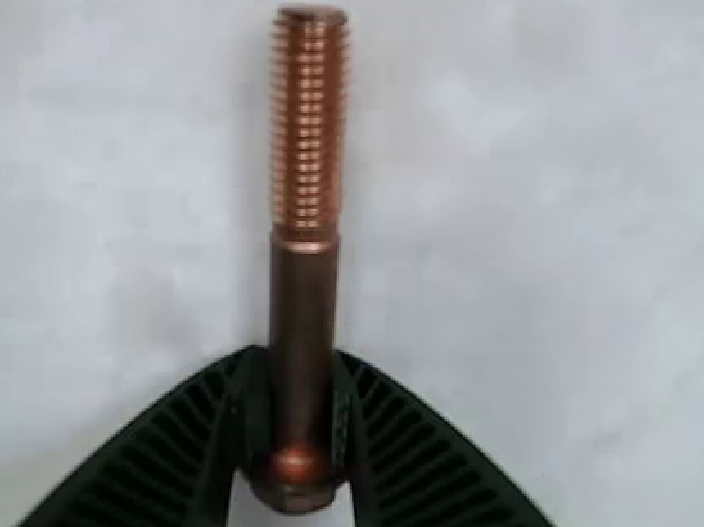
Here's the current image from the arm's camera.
> From point <683, 359>, how far is the copper bolt near <305, 185>? Use meters. Digits only.
0.088
> Which of these two is further from the camera: point <128, 427>, point <703, 401>?
point <703, 401>
> distance from camera to point <370, 472>? Use meters. Digits only.
0.101
> Say which is nearer to the lens: point <177, 352> or the copper bolt near <305, 185>.
copper bolt near <305, 185>
> How far does the camera sit from point <361, 35>? Use meters. Digits only.
0.109
> What's the z-distance of point <234, 511> from the camera? Use meters. Digits only.
0.140
> Along the viewing direction, how far away is point <683, 359>? Use meters. Digits only.
0.146
> What is the direct line distance between point <361, 35> and point <128, 427>? Use meters. Digits only.
0.067
